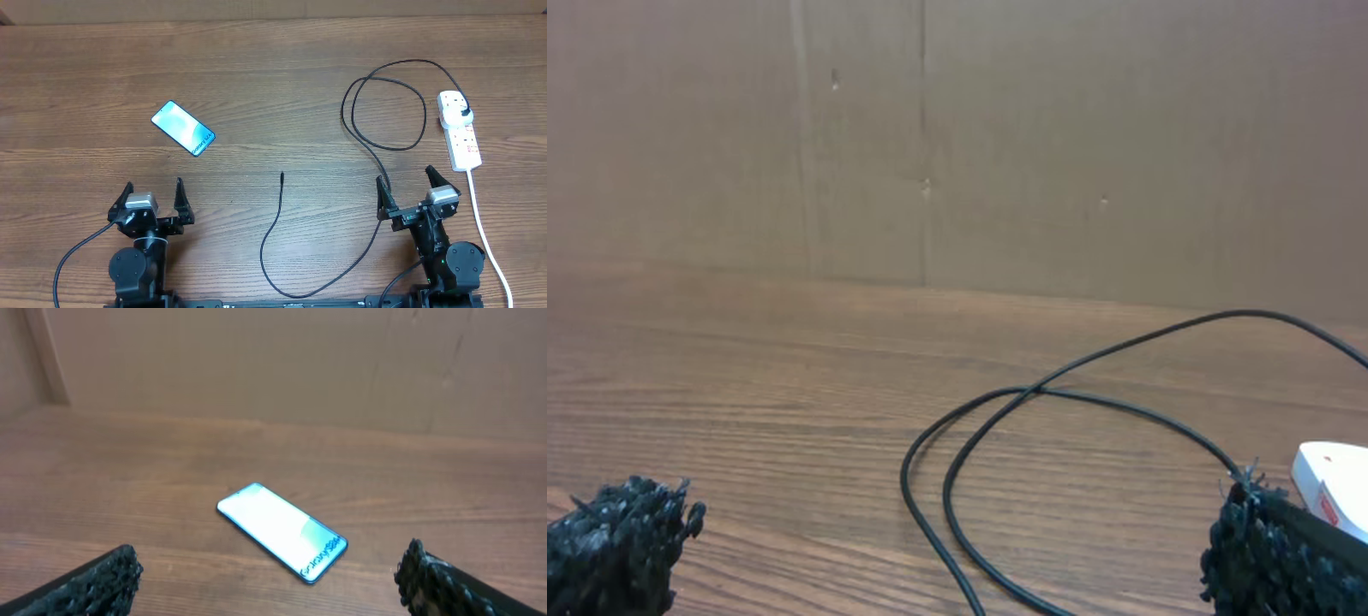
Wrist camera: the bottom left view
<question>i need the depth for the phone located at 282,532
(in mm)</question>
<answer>Approximately 324 millimetres</answer>
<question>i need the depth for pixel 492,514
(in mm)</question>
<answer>Approximately 388 millimetres</answer>
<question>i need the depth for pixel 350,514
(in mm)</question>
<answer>Approximately 373 millimetres</answer>
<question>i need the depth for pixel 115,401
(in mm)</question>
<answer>Approximately 628 millimetres</answer>
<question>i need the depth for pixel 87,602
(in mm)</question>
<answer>Approximately 71 millimetres</answer>
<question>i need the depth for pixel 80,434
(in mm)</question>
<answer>Approximately 526 millimetres</answer>
